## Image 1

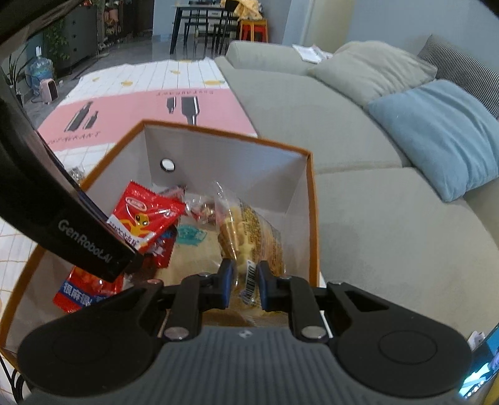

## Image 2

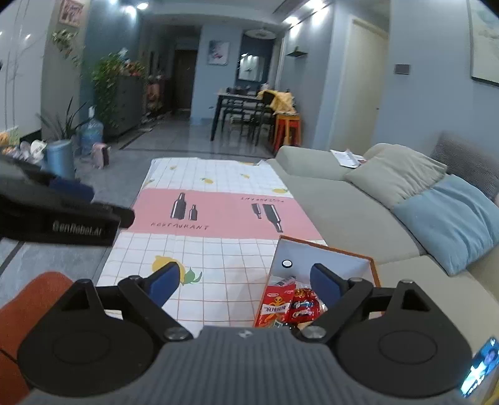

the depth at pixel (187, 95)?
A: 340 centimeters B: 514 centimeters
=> B: 514 centimeters
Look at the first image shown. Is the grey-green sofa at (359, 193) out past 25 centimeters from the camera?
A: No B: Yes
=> B: Yes
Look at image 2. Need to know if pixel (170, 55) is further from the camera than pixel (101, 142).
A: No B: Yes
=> B: Yes
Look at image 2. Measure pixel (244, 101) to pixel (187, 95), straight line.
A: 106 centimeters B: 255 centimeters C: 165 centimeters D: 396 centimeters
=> B: 255 centimeters
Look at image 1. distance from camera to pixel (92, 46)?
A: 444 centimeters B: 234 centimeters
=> B: 234 centimeters
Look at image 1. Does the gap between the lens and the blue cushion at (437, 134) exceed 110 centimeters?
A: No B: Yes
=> A: No
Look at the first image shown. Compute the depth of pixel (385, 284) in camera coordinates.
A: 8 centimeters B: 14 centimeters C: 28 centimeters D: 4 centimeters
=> C: 28 centimeters
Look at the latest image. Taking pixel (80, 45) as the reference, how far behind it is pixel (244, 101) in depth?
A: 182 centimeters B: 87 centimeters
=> A: 182 centimeters
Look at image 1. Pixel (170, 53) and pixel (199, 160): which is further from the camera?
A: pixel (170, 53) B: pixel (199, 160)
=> A: pixel (170, 53)
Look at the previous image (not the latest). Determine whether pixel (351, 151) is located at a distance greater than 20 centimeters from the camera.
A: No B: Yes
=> B: Yes
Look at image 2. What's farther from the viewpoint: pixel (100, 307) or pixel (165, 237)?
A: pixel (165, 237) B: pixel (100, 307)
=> A: pixel (165, 237)
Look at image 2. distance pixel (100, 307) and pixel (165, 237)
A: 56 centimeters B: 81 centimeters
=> A: 56 centimeters
